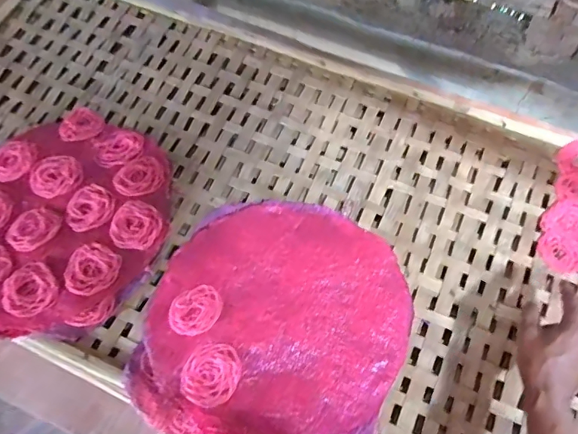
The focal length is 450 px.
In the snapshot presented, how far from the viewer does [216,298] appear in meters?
0.644

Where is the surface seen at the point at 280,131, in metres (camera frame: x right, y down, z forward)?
(-0.010, -0.142, 0.766)

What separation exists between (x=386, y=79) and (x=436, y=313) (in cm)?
41.2

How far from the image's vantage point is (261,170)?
748 mm

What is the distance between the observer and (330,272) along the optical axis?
2.108ft

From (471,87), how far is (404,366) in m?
0.540

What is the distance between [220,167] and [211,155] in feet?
0.088

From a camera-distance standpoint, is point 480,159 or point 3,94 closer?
point 480,159

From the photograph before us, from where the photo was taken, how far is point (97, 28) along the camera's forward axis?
0.878 m

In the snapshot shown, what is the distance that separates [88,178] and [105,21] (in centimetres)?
32.9

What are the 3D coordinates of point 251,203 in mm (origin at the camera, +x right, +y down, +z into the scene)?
(-55, -21, 721)

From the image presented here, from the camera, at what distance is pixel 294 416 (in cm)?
56.8

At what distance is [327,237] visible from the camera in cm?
66.1

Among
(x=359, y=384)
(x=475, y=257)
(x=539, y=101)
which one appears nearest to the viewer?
(x=359, y=384)

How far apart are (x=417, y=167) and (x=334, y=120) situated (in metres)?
0.163

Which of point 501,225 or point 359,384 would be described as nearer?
point 359,384

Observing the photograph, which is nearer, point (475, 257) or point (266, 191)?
point (475, 257)

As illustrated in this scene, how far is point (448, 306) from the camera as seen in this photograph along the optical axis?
2.030 ft

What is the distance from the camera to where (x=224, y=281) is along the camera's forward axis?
2.151 feet

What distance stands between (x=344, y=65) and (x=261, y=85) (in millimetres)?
149

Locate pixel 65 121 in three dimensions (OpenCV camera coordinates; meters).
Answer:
(-0.368, -0.158, 0.804)

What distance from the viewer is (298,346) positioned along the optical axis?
0.610 metres

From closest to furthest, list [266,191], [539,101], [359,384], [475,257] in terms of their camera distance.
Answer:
[359,384], [475,257], [266,191], [539,101]
